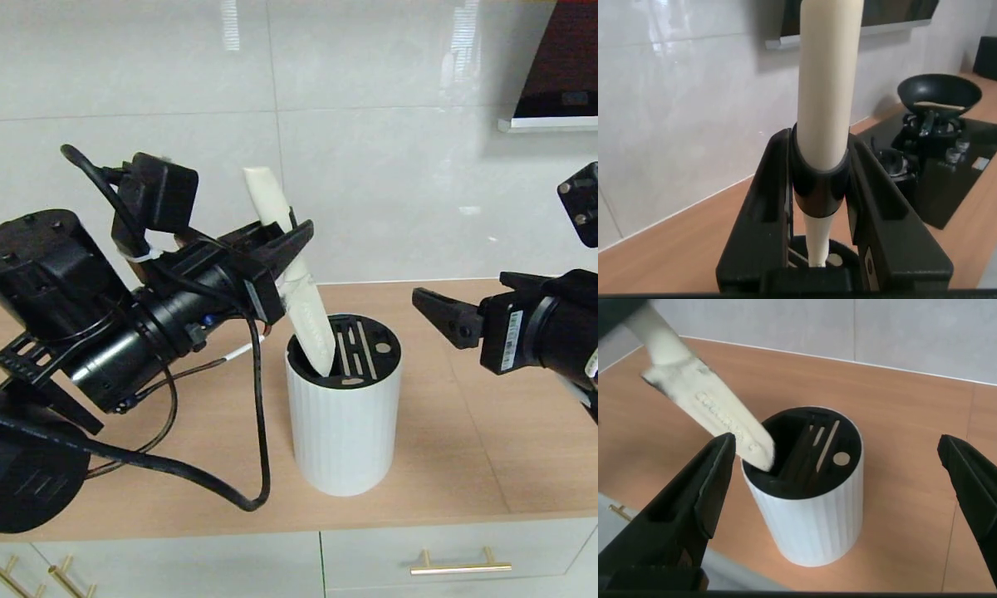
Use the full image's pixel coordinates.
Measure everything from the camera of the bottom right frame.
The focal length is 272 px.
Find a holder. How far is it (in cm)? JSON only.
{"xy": [807, 502], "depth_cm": 29.6}
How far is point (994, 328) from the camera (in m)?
0.546
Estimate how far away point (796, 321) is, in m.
0.737
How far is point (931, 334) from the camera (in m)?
0.610
